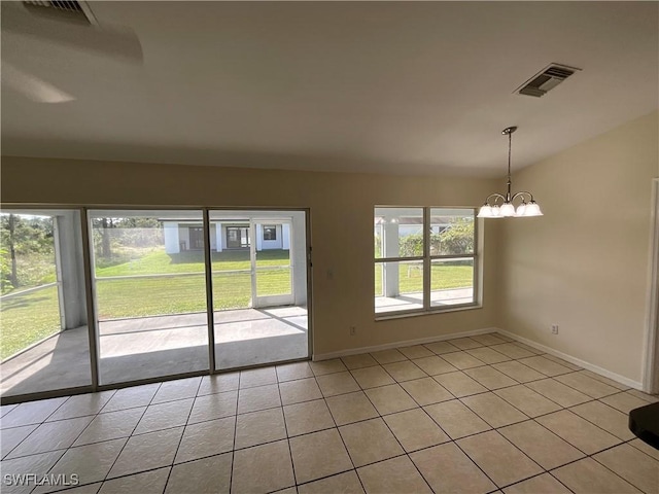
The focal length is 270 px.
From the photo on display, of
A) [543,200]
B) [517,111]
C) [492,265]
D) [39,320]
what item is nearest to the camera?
[517,111]

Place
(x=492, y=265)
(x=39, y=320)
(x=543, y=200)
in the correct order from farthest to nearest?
1. (x=492, y=265)
2. (x=543, y=200)
3. (x=39, y=320)

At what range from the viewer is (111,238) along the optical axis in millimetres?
3033

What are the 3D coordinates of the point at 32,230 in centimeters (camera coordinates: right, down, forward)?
(-308, -18, 280)

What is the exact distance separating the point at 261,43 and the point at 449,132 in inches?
78.6

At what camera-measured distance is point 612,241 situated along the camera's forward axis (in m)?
2.95

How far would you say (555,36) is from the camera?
1.65 meters

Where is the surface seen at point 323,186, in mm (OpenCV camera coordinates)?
(-73, -773, 3475)

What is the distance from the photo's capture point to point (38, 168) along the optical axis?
8.61 feet

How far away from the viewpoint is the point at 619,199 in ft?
9.43

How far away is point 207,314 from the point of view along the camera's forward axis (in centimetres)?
331

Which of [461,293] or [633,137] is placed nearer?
[633,137]

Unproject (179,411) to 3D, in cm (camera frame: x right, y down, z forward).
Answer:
(-144, 157, 259)

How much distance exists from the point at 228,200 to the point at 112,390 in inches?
96.7

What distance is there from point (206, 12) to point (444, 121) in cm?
207

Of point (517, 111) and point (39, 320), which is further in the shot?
point (39, 320)

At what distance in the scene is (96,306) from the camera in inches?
118

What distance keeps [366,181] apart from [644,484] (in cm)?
343

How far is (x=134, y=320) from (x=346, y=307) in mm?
2676

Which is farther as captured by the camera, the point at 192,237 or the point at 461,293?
the point at 461,293

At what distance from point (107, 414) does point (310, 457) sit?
203cm

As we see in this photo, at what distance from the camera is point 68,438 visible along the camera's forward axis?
2240mm

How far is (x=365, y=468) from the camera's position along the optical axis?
191cm
